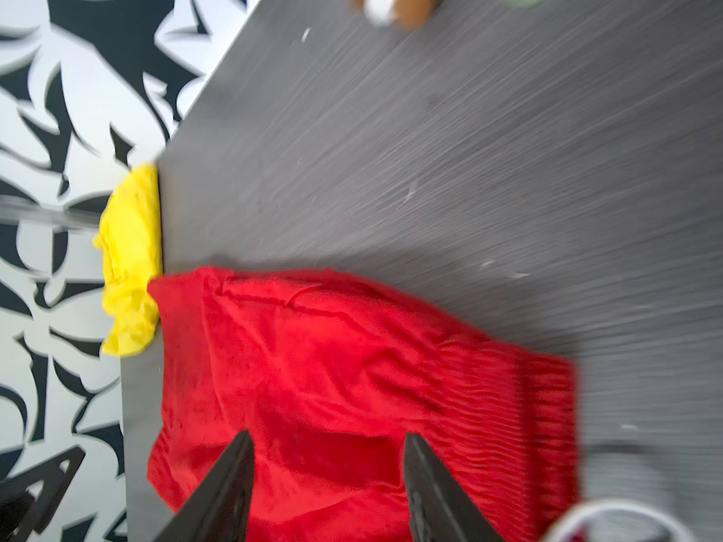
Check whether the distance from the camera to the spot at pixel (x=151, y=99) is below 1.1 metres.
yes
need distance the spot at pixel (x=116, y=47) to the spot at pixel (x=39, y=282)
0.539 metres
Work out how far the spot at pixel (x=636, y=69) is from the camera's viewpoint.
0.162 metres
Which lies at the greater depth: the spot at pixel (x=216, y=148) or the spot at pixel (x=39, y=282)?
the spot at pixel (x=39, y=282)
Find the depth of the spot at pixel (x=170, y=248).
0.521 metres
